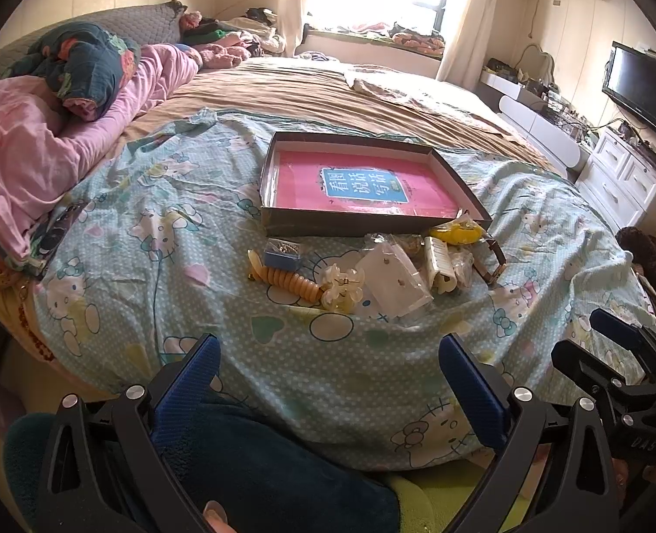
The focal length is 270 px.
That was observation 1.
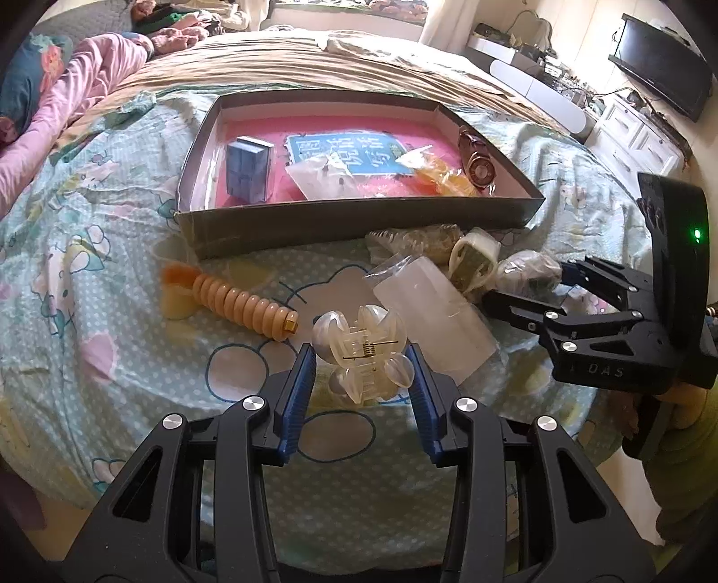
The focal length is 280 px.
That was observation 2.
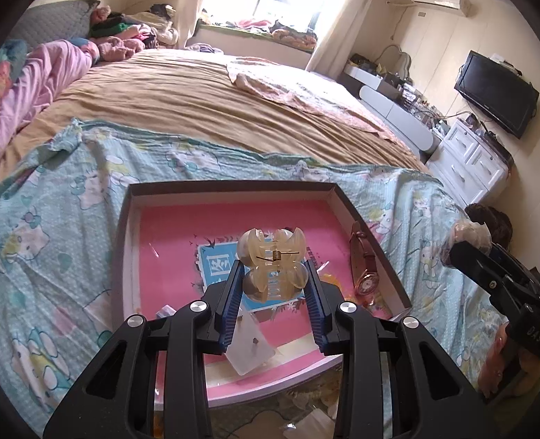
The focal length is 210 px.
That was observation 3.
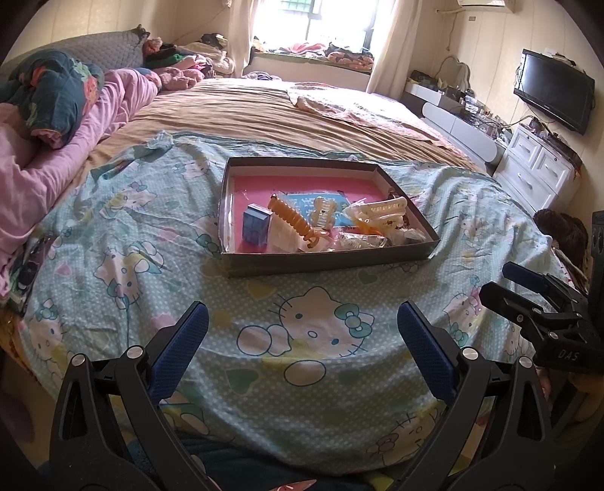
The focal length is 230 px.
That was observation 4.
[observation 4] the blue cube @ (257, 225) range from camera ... 26.9 centimeters
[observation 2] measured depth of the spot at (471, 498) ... 4.3 centimeters
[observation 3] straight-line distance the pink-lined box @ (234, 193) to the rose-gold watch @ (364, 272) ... 19.0 centimeters
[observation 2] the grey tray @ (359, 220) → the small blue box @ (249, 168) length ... 8.3 centimeters
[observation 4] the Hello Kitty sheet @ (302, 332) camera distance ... 21.6 centimeters
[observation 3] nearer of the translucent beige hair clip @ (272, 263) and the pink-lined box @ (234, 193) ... the translucent beige hair clip
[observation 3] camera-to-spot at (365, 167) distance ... 47.2 centimeters
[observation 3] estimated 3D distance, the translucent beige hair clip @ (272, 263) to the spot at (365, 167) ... 45.9 centimeters
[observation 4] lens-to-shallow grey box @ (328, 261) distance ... 26.1 centimeters
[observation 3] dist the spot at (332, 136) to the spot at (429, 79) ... 201.6 centimeters
